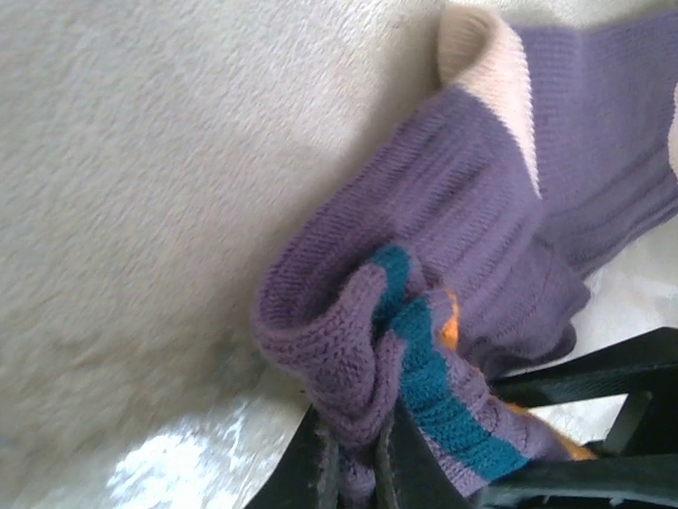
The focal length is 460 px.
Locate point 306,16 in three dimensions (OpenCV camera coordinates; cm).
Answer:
(-0.6, -4.4, 8.3)

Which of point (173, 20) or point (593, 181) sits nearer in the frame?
point (173, 20)

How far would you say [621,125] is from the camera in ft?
0.53

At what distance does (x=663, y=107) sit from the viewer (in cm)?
17.6

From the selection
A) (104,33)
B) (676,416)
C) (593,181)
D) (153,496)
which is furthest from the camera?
(593,181)

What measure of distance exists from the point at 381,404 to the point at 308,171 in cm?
4.7

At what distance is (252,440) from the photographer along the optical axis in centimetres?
10.0

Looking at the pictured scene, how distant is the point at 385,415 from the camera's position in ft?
0.25

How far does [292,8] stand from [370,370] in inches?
2.58

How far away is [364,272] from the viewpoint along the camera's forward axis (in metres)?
0.08

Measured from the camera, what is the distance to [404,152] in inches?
3.80

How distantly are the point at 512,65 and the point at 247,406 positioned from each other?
97 millimetres

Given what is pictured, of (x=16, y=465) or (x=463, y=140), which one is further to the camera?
(x=463, y=140)

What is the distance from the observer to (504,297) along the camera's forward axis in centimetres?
12.5

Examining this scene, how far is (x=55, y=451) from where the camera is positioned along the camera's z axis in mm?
75

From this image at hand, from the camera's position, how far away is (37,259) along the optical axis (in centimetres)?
6.7

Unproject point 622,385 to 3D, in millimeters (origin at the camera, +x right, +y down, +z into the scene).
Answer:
(80, 37, 126)

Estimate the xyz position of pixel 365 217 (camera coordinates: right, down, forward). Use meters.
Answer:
(0.005, -0.007, 0.092)

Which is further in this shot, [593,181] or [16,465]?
[593,181]

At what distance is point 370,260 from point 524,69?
67 mm

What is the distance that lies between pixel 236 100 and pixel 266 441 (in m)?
0.07

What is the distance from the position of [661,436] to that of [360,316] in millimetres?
103

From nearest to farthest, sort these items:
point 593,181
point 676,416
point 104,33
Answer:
point 104,33
point 676,416
point 593,181
